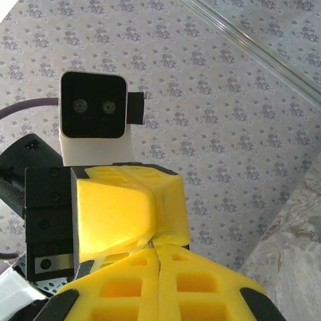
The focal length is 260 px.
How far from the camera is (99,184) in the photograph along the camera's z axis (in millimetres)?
98

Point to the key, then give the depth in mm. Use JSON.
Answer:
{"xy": [152, 245], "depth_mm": 91}

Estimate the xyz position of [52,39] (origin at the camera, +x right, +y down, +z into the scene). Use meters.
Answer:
(-0.302, -0.341, 0.724)

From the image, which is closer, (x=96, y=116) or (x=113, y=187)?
(x=113, y=187)

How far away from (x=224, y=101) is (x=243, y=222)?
35.3 centimetres

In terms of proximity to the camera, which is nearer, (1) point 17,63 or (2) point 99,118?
(2) point 99,118

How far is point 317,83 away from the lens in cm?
72.9

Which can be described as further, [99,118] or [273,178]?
[273,178]

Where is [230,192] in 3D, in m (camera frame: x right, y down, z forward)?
(0.200, 0.091, 0.752)

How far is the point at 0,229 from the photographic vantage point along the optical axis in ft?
2.300

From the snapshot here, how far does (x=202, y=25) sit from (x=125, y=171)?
0.759 metres

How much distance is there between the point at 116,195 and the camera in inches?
3.72

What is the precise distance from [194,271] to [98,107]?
0.398 ft

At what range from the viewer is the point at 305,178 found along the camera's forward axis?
2.244ft

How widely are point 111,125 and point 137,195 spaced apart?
3.46 inches

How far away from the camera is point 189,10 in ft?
2.468

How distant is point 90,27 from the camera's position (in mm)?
733

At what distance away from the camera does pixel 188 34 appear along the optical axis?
0.752 m
